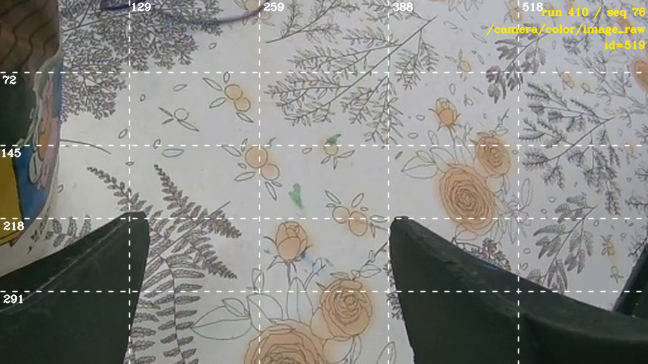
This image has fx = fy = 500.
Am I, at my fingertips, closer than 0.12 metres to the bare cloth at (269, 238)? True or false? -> True.
